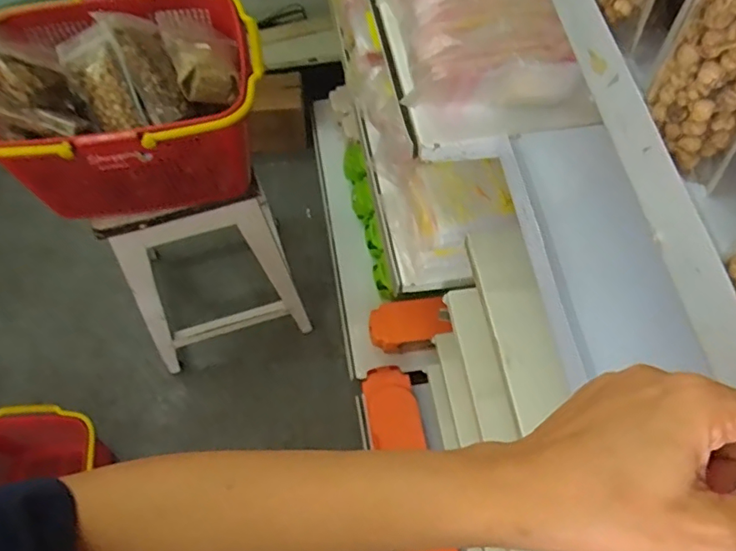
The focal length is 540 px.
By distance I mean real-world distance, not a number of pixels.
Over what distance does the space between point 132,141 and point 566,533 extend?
28.23 inches

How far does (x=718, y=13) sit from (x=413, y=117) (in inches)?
14.36

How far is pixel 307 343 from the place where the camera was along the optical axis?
149.3 centimetres

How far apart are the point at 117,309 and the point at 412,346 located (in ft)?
3.397

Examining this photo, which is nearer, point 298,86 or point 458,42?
point 458,42

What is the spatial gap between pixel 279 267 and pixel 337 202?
63.2cm

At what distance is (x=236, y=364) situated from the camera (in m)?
1.475

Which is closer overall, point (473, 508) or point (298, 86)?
point (473, 508)

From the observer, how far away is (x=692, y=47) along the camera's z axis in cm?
27.5

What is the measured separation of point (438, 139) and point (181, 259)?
3.830 feet

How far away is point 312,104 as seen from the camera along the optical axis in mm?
1831

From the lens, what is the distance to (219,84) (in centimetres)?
76.4

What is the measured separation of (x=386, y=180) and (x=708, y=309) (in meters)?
0.777

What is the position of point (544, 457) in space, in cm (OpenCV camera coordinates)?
(7.0, 7.2, 21.7)

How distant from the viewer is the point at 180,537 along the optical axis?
24.3 centimetres

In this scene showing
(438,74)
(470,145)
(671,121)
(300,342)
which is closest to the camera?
(671,121)

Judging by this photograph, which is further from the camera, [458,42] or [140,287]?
[140,287]

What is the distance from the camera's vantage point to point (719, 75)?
27.1cm

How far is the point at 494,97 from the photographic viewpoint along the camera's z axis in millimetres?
587

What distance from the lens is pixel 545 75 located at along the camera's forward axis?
1.811ft

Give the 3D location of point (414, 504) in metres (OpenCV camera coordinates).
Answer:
(0.019, 0.095, 0.223)

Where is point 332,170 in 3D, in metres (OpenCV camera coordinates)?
(-0.118, -0.338, 1.767)

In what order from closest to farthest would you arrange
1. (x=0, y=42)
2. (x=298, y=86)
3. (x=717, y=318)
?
(x=717, y=318), (x=0, y=42), (x=298, y=86)
